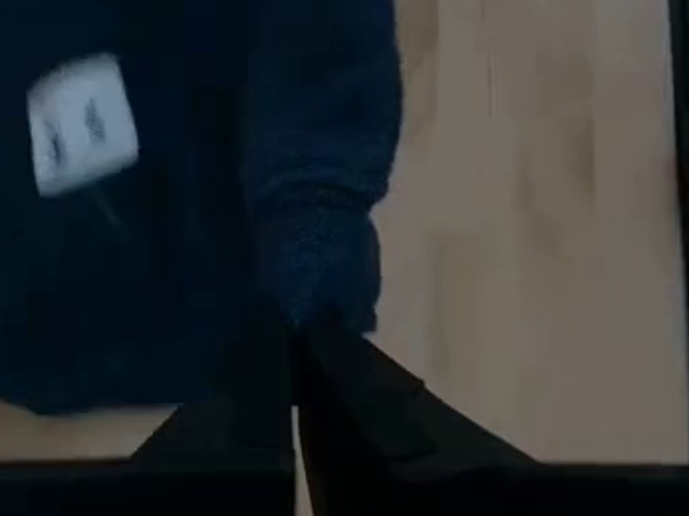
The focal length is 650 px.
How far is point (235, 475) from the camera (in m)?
0.036
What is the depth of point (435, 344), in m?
0.276
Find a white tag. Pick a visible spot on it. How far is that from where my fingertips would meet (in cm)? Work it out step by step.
Where the fingertips would meet: pixel (313, 339), depth ≈ 11.0 cm
White tag: pixel (82, 129), depth ≈ 22.6 cm
Ahead = object depth − fingertip depth = 22.6 − 11.0 = 11.6 cm
Right of the fingertips ≈ -7.0 cm
Down from the fingertips ≈ -5.3 cm
Distance = √(ahead² + right² + down²) = √(11.6² + (-7.0)² + (-5.3)²) = 14.5 cm
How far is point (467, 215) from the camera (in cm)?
29.2
